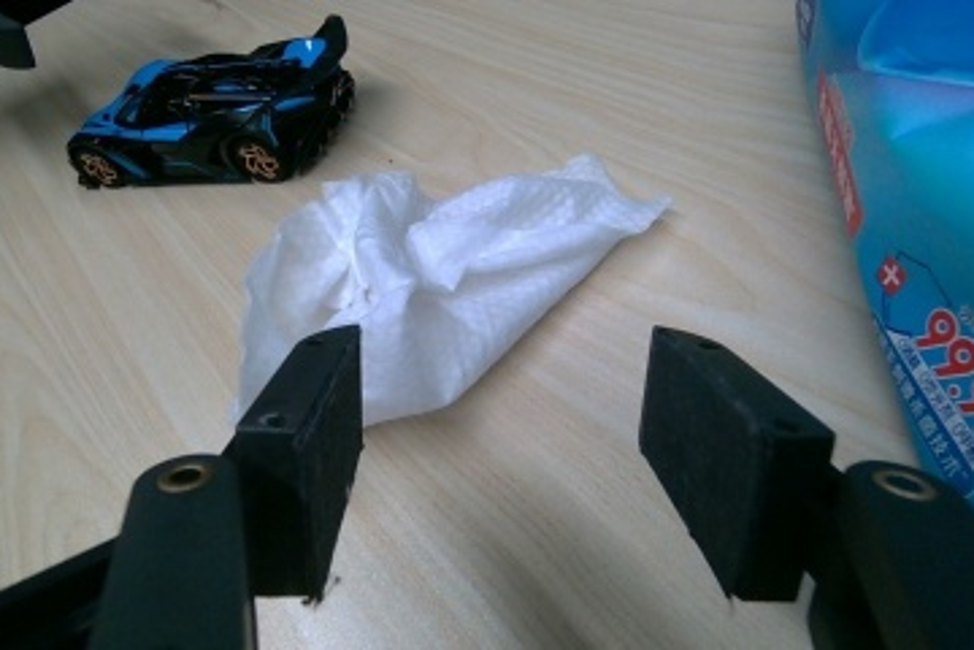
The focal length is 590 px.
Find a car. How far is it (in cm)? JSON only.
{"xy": [217, 117], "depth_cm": 23.4}
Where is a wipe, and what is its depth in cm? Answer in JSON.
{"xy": [445, 274], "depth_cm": 16.3}
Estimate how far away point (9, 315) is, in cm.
23.0
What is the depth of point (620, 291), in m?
0.162
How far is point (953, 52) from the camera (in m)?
0.118
